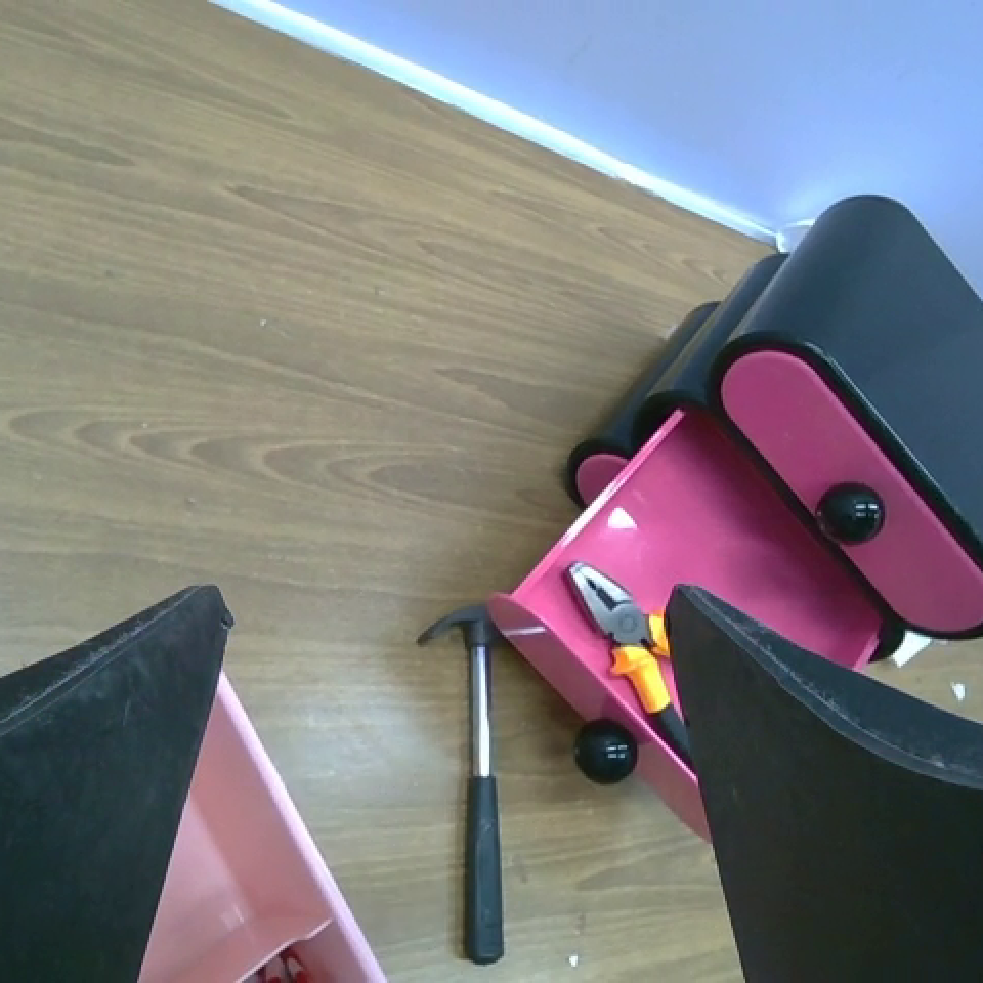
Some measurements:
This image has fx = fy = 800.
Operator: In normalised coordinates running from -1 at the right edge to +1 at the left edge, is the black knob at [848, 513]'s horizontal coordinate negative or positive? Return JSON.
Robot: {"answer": "negative"}
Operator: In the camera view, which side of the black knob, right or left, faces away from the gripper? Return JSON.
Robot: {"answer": "right"}
